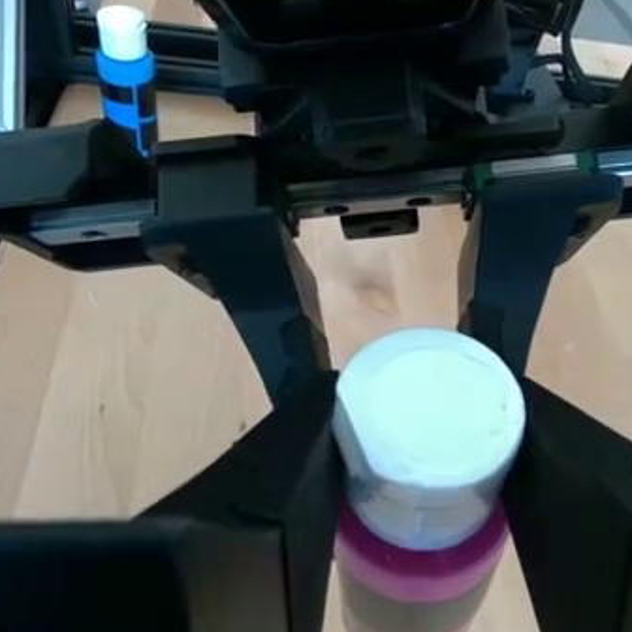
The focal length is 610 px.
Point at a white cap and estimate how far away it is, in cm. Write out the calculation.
Pixel: (429, 395)
Edges: (428, 330), (428, 550)
Span in the image = 550 - 330 = 220 px
Real span: about 3.2 cm
Distance from the camera = focal length * real span / span in the image = 610 * 3.2 / 220 = 8.9 cm
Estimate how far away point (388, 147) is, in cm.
12.6
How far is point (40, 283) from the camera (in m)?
0.344
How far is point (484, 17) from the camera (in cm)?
11.8
